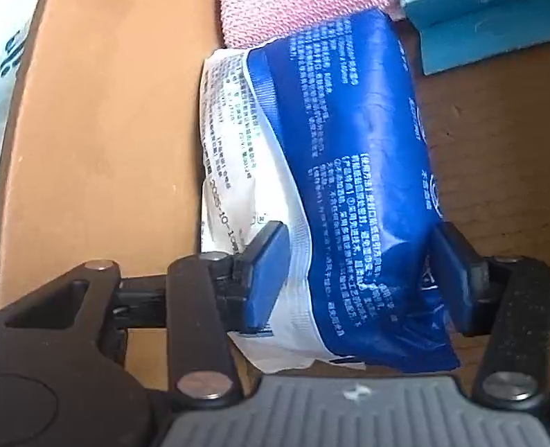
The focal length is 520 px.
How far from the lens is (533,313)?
0.072 meters

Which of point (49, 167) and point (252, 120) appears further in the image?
point (252, 120)

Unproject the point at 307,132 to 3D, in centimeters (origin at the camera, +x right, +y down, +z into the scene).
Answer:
(1.2, -3.2, 18.2)

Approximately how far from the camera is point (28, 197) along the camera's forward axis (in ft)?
0.517

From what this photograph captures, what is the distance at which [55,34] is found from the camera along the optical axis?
0.170m

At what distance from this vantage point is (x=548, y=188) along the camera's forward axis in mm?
163

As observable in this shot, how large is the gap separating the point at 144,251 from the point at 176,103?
0.219 feet

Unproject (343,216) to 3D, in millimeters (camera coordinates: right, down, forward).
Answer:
(23, -2, 172)

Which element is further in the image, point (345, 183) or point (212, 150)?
point (212, 150)

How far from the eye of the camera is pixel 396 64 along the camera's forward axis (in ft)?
0.583

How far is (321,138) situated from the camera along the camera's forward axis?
0.586 feet

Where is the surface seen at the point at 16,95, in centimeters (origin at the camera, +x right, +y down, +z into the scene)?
(-9.2, -3.9, 16.1)

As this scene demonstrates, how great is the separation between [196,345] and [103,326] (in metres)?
0.018

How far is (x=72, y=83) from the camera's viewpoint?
0.575ft

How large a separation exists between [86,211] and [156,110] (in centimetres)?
5.6

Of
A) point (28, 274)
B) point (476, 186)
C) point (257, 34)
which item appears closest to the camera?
point (28, 274)

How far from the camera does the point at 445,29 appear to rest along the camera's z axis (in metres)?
0.189

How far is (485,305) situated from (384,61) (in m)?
0.114

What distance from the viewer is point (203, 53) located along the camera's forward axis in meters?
0.235

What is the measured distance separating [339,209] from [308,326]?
43 mm

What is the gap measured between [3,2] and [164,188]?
0.479ft

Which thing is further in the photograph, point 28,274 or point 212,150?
point 212,150

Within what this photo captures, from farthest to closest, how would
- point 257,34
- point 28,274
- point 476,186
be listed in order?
point 257,34 → point 476,186 → point 28,274
